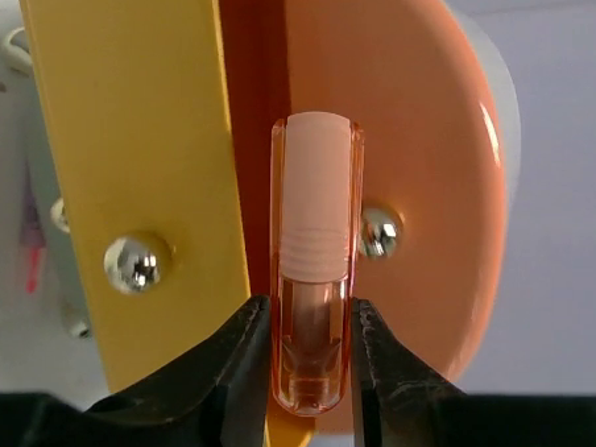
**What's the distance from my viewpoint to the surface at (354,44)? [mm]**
Close to 185mm.

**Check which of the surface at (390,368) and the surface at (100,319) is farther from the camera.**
The surface at (100,319) is further away.

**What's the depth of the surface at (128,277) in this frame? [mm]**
181mm, roughly.

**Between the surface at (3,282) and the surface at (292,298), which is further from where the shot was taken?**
Farther: the surface at (3,282)

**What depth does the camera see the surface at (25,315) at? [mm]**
Maybe 300mm.

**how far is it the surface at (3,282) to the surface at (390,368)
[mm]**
The distance is about 267mm.

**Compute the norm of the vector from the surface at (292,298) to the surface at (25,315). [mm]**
Just about 226mm.

